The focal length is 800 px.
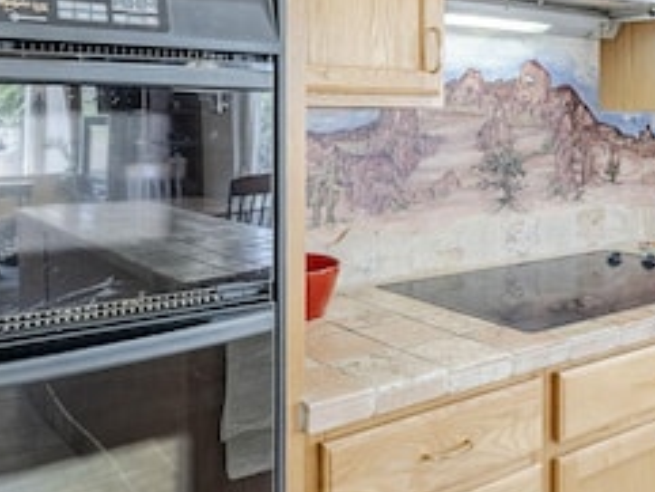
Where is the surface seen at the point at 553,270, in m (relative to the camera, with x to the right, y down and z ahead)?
(0.65, 0.06, 2.28)

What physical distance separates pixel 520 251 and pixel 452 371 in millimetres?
1055

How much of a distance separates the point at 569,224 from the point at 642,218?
374 mm

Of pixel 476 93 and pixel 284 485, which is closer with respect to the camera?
pixel 284 485

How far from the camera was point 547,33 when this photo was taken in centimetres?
236

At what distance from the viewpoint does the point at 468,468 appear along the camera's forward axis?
1.51 metres

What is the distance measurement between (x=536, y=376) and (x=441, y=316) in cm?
27

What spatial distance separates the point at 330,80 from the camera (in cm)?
159

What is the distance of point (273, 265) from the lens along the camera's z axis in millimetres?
1231

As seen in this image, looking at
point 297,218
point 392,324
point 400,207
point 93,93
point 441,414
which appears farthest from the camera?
point 400,207

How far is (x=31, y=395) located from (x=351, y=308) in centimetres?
91

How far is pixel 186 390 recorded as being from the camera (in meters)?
1.19

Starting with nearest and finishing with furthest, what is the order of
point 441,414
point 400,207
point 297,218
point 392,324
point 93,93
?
point 93,93 → point 297,218 → point 441,414 → point 392,324 → point 400,207

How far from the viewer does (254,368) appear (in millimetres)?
1238

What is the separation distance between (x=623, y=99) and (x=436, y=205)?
768 millimetres

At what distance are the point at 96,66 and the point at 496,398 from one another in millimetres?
945

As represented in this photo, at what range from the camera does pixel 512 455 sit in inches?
62.0

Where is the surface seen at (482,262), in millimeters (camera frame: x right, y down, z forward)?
(458, 41, 2337)

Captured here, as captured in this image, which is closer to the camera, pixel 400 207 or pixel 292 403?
pixel 292 403

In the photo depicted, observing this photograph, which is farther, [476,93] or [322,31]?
[476,93]

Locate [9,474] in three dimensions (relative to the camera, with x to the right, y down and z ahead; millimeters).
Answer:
(-386, 271, 1076)

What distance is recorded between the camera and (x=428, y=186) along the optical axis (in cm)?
220

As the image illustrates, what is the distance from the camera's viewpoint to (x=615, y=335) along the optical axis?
1.68 metres
